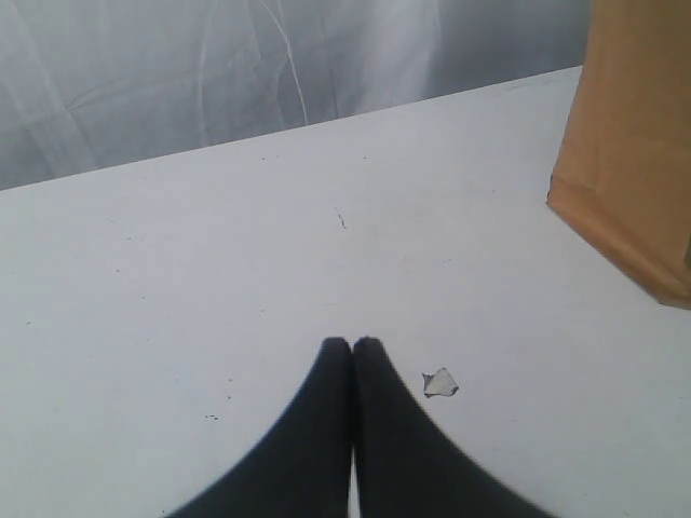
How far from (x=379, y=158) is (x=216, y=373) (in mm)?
326

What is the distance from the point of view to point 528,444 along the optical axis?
28.5cm

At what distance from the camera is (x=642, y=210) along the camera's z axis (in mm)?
354

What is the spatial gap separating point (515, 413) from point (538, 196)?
241 millimetres

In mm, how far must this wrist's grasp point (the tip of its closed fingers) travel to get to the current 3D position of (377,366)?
20

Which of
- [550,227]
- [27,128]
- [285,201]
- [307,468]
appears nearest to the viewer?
[307,468]

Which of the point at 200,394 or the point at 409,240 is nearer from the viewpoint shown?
the point at 200,394

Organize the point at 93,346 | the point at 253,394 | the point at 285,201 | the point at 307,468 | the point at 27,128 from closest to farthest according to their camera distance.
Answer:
the point at 307,468 < the point at 253,394 < the point at 93,346 < the point at 285,201 < the point at 27,128

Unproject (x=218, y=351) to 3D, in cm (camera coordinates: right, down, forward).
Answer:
(-9.0, 8.3, 37.8)

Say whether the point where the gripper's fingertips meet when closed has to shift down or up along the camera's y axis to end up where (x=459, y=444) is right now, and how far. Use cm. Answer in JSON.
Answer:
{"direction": "down", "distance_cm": 8.2}

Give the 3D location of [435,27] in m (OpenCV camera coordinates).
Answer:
(0.129, -0.295, 0.758)

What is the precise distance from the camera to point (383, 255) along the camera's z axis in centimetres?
44.5

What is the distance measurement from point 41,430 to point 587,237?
0.410 m

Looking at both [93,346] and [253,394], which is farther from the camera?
[93,346]

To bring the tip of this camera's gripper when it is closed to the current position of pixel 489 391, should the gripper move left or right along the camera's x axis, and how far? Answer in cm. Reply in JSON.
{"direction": "right", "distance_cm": 8.4}

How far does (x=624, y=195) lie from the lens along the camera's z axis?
0.363m

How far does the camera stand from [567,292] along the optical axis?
37.7 centimetres

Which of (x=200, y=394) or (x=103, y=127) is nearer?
(x=200, y=394)

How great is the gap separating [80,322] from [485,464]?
32.6 centimetres

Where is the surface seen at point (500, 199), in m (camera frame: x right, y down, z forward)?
(0.144, -0.033, 0.491)

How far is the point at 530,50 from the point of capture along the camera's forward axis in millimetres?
786

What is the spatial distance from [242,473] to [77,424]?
328 mm

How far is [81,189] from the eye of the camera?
2.137ft

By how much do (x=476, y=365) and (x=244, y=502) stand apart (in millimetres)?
293

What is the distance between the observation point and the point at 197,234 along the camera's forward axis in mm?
518

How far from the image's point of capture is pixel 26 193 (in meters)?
0.663

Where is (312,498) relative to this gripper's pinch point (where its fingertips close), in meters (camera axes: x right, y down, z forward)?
(-0.005, -0.001, -0.057)
